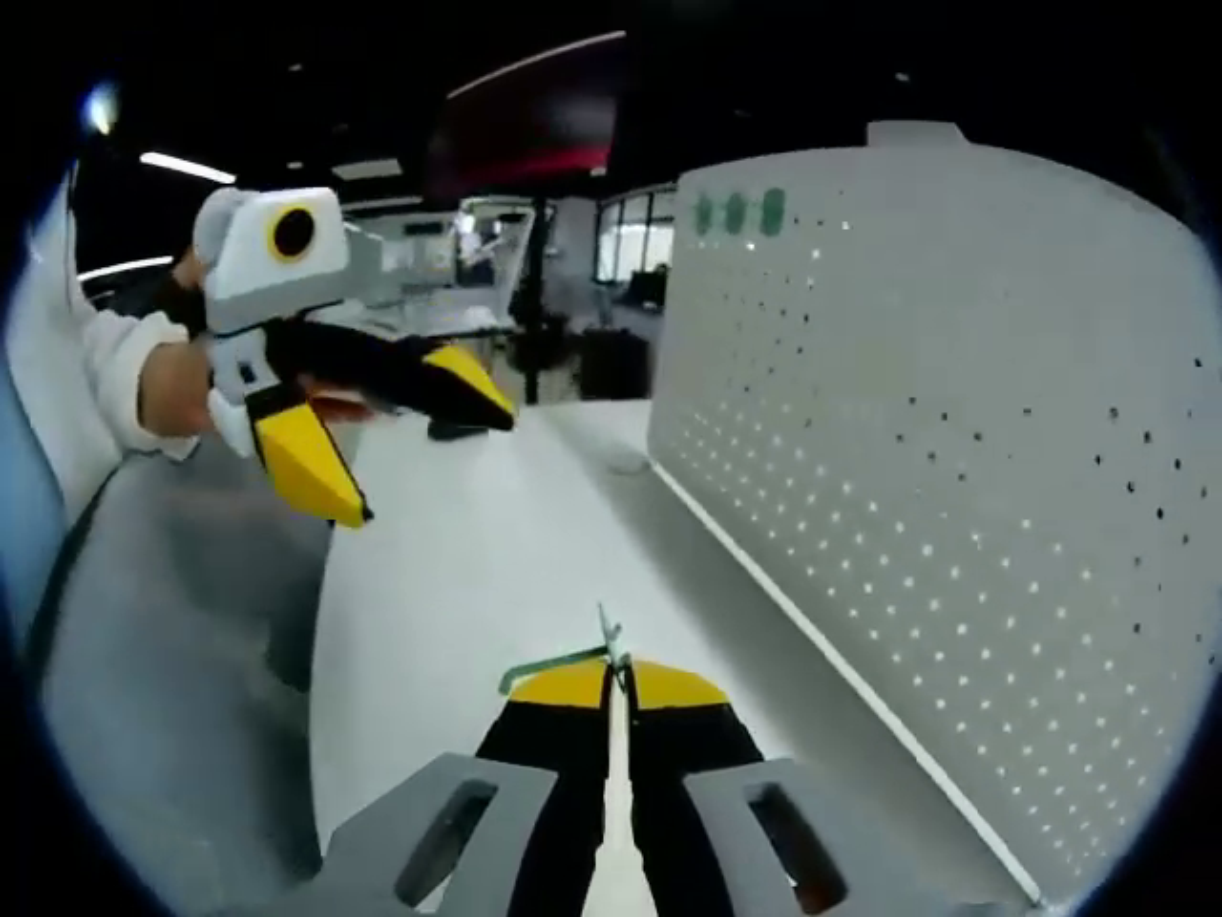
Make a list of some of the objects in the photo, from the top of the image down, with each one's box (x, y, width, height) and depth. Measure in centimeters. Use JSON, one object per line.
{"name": "black object", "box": [517, 197, 31, 208], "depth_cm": 91.5}
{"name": "black object", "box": [401, 220, 48, 17], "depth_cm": 439.9}
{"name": "black object", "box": [454, 258, 42, 29], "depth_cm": 394.8}
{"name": "black object", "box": [621, 271, 47, 38], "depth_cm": 270.6}
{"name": "black object", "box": [579, 329, 72, 70], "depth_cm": 262.4}
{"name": "black object", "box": [428, 418, 59, 23], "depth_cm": 53.0}

